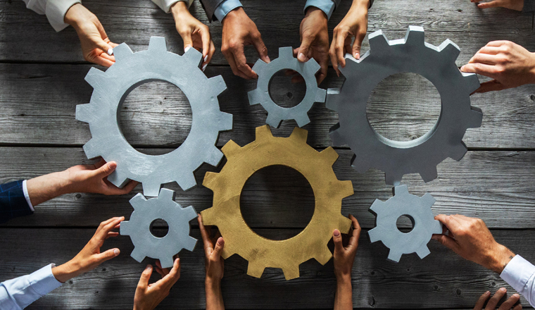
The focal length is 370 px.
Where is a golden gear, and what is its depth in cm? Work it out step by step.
Position in the image: (291, 159)
Edge pixels: (258, 127), (296, 276)
Apparent size = sqrt((296 - 258)**2 + (276 - 127)**2) = 154 px
Real size ~ 30.7 cm
Distance = focal length * real size / apparent size = 370 * 30.7 / 154 = 73.8 cm
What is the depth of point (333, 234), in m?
0.731
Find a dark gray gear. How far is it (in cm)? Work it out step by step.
Position in the image: (384, 68)
Edge pixels: (360, 171), (448, 40)
Apparent size = sqrt((448 - 360)**2 + (171 - 40)**2) = 158 px
Real size ~ 30.2 cm
Distance = focal length * real size / apparent size = 370 * 30.2 / 158 = 70.7 cm
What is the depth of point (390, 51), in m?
0.673
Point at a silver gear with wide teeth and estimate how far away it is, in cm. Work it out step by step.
Position in the image: (115, 97)
Edge pixels: (118, 46), (190, 187)
Apparent size = sqrt((190 - 118)**2 + (187 - 46)**2) = 158 px
Real size ~ 31.1 cm
Distance = focal length * real size / apparent size = 370 * 31.1 / 158 = 72.8 cm
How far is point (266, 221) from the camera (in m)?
0.835
